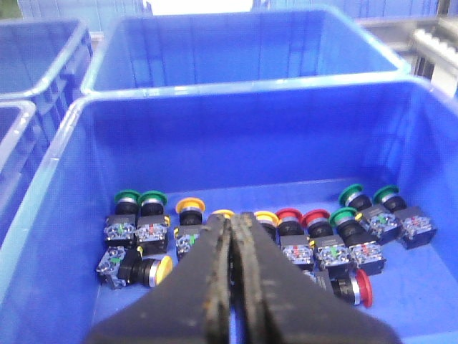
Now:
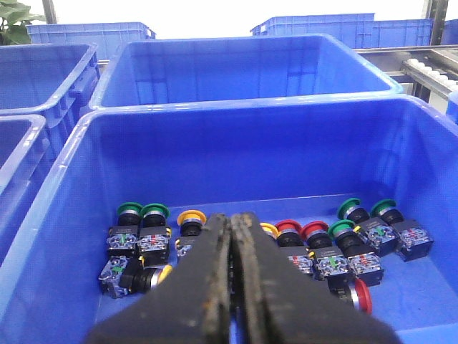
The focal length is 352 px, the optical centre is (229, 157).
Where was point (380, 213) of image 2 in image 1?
[383, 200]
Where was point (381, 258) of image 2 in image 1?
[382, 246]
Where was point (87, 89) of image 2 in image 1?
[80, 69]
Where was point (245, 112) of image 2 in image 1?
[244, 97]
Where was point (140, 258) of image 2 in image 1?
[138, 248]
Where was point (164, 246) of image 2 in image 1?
[162, 236]
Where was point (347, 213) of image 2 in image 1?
[349, 200]
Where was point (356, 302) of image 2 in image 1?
[356, 293]
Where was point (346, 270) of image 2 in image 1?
[347, 260]
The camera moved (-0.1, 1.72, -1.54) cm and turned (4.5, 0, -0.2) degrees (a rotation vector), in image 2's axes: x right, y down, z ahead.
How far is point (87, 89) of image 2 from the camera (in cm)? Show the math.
Same point in image 1: (80, 69)
Lens distortion: small
Corrected for the turn = (80, 69) rotated by (-4.5, 0, 0.2) degrees = (83, 97)
Parallax in y = 97 - 89 = 8 px, too small to triangulate
Depth ≈ 55.8 cm
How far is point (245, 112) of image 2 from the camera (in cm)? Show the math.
Same point in image 1: (244, 97)
Lens distortion: small
Corrected for the turn = (244, 97) rotated by (-4.5, 0, 0.2) degrees = (244, 125)
Parallax in y = 125 - 112 = 13 px
Pixels from centre = 125 - 157 = -32 px
Depth = (focal length * move down - pixels from centre * move ahead) / parallax = (352 * 1.72 - (-32) * (-1.54)) / 13 = (605.44 - 49.28) / 13 = 556.16 / 13 = 42.8 cm
